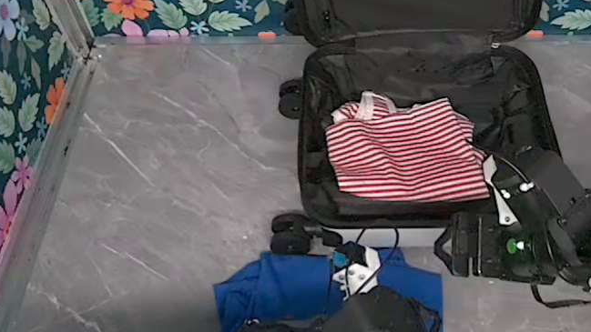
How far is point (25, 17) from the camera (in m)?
1.087
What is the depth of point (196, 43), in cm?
125.1
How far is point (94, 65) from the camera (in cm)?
121.8
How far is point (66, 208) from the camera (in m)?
1.007
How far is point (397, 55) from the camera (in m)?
1.057
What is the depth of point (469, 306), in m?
0.902
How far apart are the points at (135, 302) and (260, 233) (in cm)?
19.3
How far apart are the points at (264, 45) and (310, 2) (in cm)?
23.0
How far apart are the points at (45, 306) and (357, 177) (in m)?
0.463
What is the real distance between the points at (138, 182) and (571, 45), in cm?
78.6
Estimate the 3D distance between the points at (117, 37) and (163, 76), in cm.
15.5
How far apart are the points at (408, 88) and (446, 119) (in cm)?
11.0
